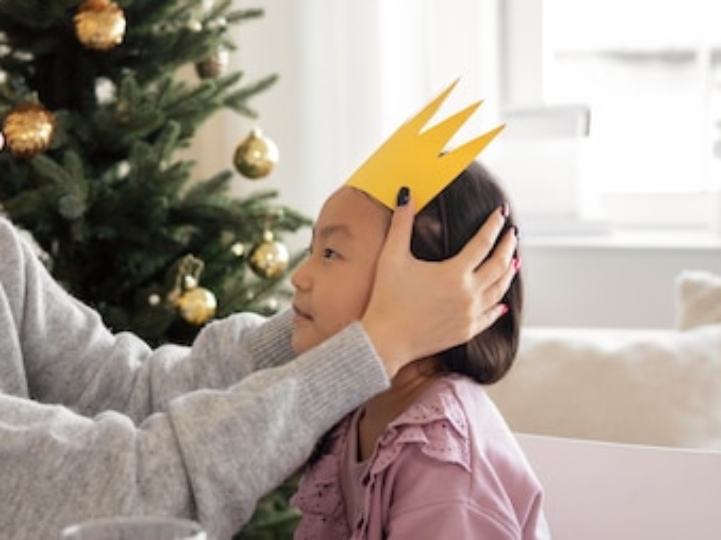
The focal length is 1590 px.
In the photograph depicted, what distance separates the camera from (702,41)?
12.3ft

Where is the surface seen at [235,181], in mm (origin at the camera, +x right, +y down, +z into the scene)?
(-297, -209, 3746)

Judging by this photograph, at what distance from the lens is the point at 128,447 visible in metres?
1.26

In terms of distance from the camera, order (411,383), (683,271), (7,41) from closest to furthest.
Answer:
(411,383)
(7,41)
(683,271)

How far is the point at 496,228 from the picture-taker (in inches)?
57.0

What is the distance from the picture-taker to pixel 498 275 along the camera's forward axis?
4.72 ft

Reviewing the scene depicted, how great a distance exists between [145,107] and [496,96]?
149cm

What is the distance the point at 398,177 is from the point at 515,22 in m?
2.52

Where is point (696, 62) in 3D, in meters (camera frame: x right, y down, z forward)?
(0.79, -0.49, 3.75)

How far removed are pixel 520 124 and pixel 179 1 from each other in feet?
3.87

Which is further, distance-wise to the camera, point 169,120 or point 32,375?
point 169,120

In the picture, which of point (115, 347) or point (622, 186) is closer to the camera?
point (115, 347)

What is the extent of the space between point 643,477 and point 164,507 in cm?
56

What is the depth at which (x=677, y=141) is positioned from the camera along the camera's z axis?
377cm

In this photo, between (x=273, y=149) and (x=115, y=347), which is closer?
(x=115, y=347)

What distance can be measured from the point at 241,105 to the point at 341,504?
1.31m

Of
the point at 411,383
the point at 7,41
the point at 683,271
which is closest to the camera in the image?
the point at 411,383

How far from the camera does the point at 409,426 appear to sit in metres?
1.44

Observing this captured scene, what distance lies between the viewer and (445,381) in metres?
1.53

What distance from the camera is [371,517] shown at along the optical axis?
145 centimetres

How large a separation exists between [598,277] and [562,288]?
0.09m

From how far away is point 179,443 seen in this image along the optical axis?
127 centimetres

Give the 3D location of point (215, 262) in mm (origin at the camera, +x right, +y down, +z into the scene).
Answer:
(-250, -13, 2737)
